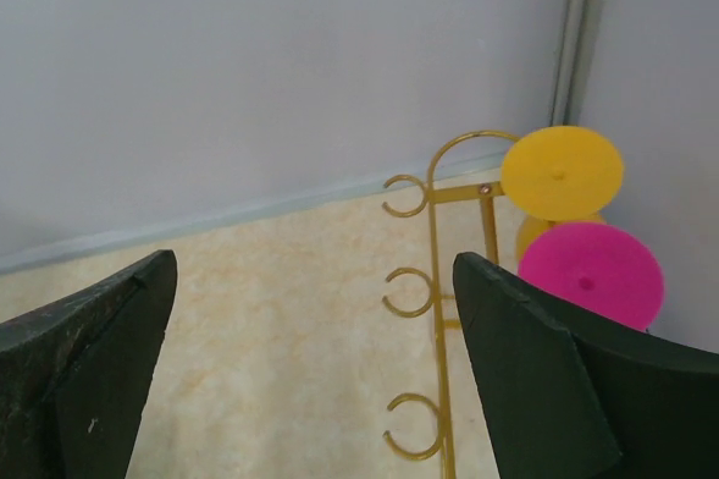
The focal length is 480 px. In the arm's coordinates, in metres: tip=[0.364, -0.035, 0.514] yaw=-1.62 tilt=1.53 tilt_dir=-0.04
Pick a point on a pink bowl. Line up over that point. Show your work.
Pink bowl: at (592, 265)
Going straight down, the gripper lands at: (440, 468)
Offset right in the image ≈ 0.122 m
Offset up in the image ≈ 0.058 m
Image right, in the arm's axes = (cos(yaw), sin(yaw)) = (cos(-1.62), sin(-1.62)) = (-0.049, -0.999)
Image up, in the arm's axes = (-sin(yaw), cos(yaw)) = (0.999, -0.049)
Move = offset right × image right + offset up × image up = 0.122 × (-0.049, -0.999) + 0.058 × (0.999, -0.049) = (0.052, -0.125) m
Goal = tip + move = (0.364, -0.035) + (0.052, -0.125) = (0.416, -0.160) m
Distance to move = √(0.052² + (-0.125)²) = 0.135 m
Lined up already (within 0.02 m)? 0.135 ≥ 0.02, so no
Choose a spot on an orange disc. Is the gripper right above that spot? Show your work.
Orange disc: at (563, 172)
Going straight down, the gripper lands at: (440, 468)
Offset right in the image ≈ 0.125 m
Offset up in the image ≈ 0.126 m
Image right, in the arm's axes = (cos(yaw), sin(yaw)) = (cos(-1.62), sin(-1.62)) = (-0.049, -0.999)
Image up, in the arm's axes = (-sin(yaw), cos(yaw)) = (0.999, -0.049)
Move = offset right × image right + offset up × image up = 0.125 × (-0.049, -0.999) + 0.126 × (0.999, -0.049) = (0.120, -0.131) m
Goal = tip + move = (0.364, -0.035) + (0.120, -0.131) = (0.484, -0.166) m
Distance to move = √(0.120² + (-0.131)²) = 0.178 m
Lined up (within 0.02 m)? 0.178 ≥ 0.02, so no
